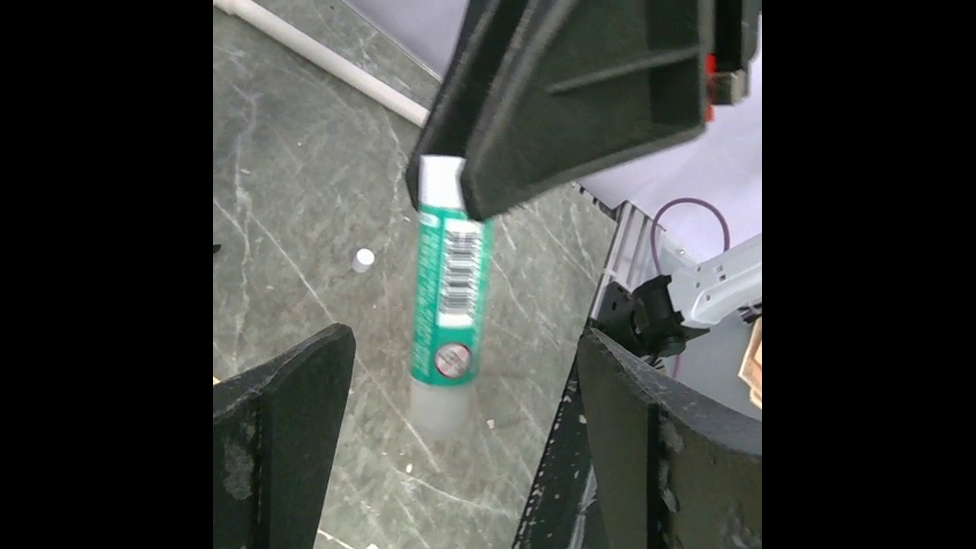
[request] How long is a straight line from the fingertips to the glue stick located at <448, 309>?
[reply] Approx. 2.9 cm.
